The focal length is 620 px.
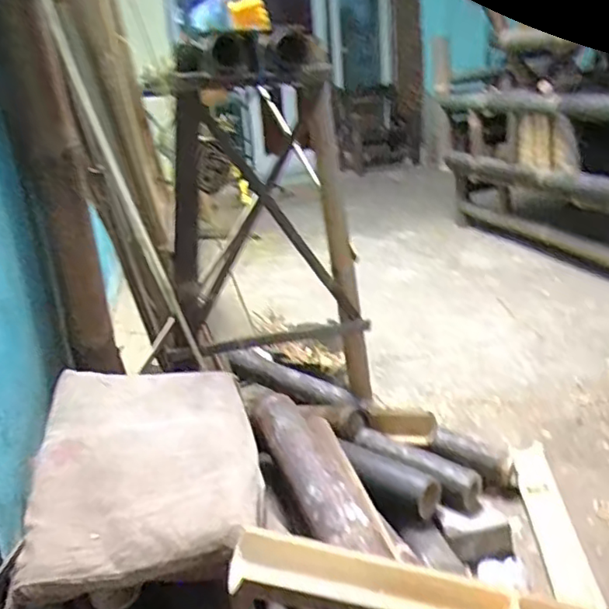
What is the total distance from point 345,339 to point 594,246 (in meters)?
1.398

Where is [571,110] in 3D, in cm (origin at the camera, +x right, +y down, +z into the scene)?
(92.2, -67.0, 213.3)

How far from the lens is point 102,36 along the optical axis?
1130 mm

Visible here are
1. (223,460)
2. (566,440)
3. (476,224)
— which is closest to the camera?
(223,460)

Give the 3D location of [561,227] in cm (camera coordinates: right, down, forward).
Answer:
(104.9, -31.6, 252.2)

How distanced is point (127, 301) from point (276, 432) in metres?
0.561

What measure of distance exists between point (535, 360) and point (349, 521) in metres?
1.066

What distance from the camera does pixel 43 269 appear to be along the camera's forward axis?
46.90 inches

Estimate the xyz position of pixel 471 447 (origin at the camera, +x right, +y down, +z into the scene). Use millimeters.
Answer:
(333, 285, 1227)

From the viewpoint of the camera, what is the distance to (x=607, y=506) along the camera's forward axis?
1159mm

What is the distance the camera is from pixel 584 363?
5.497 ft

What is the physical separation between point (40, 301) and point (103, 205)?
24.8 centimetres

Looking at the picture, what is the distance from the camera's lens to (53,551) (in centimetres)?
74.9

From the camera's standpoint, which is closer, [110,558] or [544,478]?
[110,558]

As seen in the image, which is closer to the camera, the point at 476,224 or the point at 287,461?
the point at 287,461

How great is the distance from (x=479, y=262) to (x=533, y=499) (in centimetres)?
150.1

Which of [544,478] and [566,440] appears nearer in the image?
[544,478]

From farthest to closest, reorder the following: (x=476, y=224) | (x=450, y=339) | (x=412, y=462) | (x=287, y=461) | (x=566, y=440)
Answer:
(x=476, y=224) → (x=450, y=339) → (x=566, y=440) → (x=412, y=462) → (x=287, y=461)

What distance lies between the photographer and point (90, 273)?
50.42 inches

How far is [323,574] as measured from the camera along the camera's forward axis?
2.340 feet

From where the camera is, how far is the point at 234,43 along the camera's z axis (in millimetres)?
1122

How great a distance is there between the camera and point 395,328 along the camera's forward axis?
6.321 feet

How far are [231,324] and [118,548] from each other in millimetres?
1146
